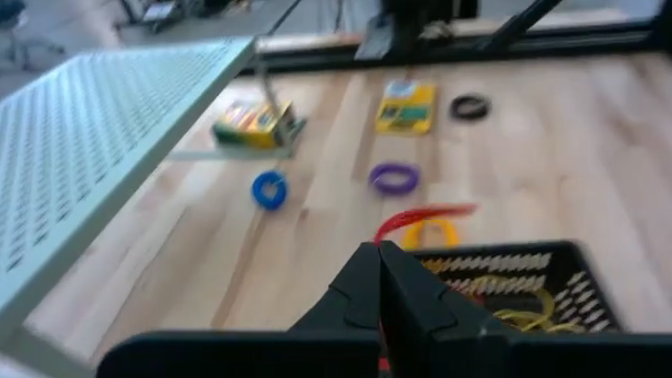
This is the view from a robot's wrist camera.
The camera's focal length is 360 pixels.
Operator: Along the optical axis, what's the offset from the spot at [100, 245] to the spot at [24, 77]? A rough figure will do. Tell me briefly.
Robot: About 124 inches.
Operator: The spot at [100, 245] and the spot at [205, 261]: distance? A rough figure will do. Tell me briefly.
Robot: Close to 6 inches.
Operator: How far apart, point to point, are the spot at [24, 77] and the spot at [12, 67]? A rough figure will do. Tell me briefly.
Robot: Estimated: 16 inches.
